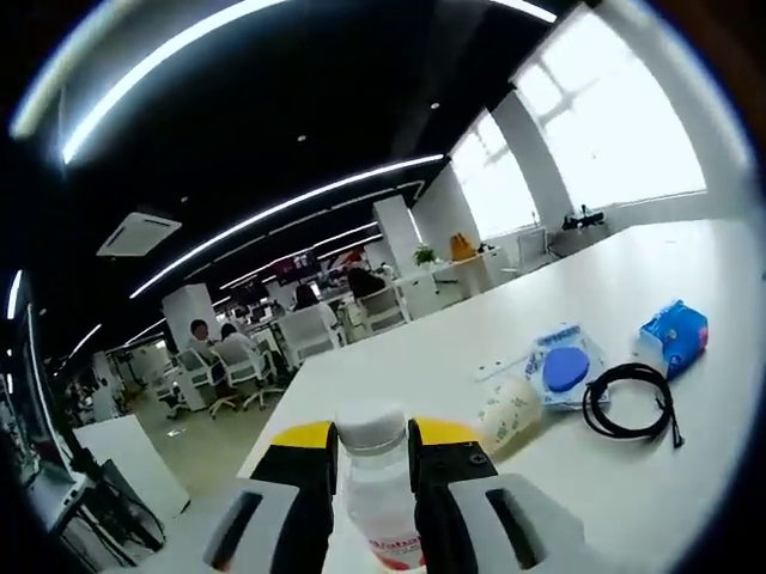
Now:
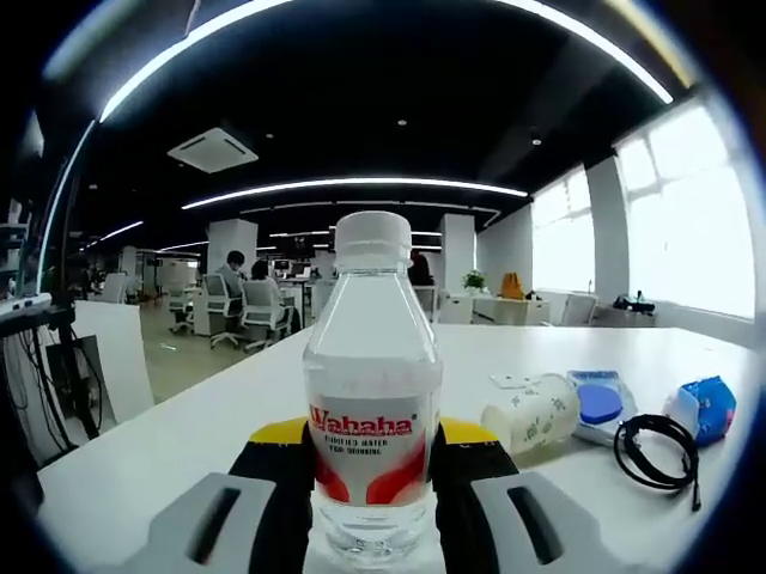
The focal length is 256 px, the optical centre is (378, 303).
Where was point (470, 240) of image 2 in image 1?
[407, 218]
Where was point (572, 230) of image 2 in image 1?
[498, 171]
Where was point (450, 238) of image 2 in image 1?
[387, 223]
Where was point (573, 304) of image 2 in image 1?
[525, 240]
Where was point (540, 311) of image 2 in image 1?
[497, 259]
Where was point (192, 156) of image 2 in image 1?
[119, 247]
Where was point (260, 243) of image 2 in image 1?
[214, 299]
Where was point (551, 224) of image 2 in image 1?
[476, 174]
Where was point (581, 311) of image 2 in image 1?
[534, 244]
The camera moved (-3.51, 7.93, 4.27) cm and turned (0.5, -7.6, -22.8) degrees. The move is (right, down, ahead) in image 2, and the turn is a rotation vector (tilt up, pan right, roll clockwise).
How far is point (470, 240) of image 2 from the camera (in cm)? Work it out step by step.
Match in image 1: (407, 218)
Lens distortion: too large to triangulate
Depth by eye ≈ 528.5 cm
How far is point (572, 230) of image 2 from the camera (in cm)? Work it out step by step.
Match in image 1: (498, 171)
Lens distortion: too large to triangulate
Depth by eye ≈ 296.1 cm
